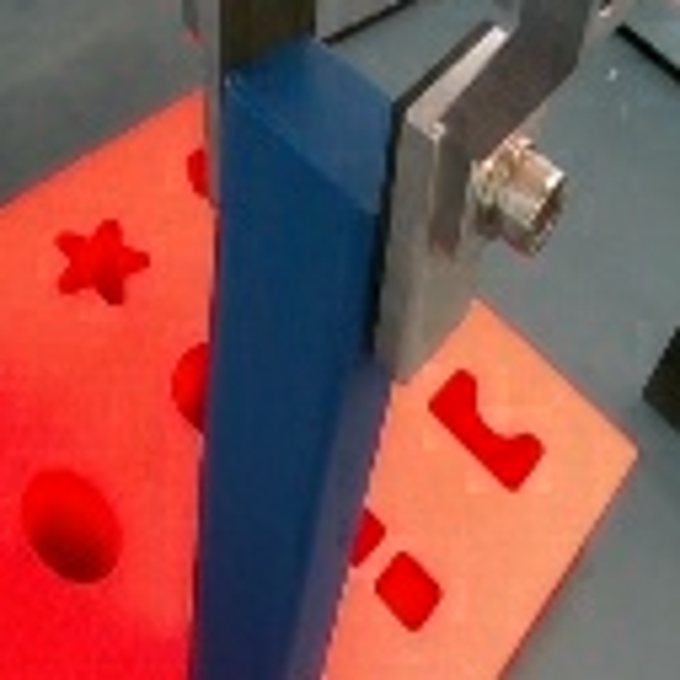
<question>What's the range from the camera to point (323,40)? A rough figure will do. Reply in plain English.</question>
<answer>Approximately 53 cm.</answer>
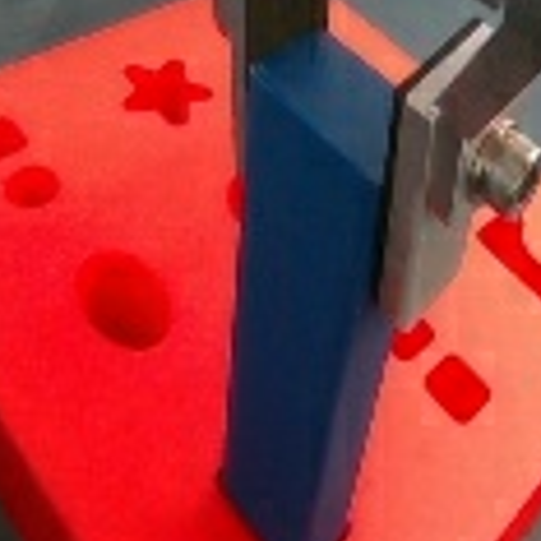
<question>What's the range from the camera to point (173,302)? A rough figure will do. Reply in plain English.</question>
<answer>Approximately 24 cm.</answer>
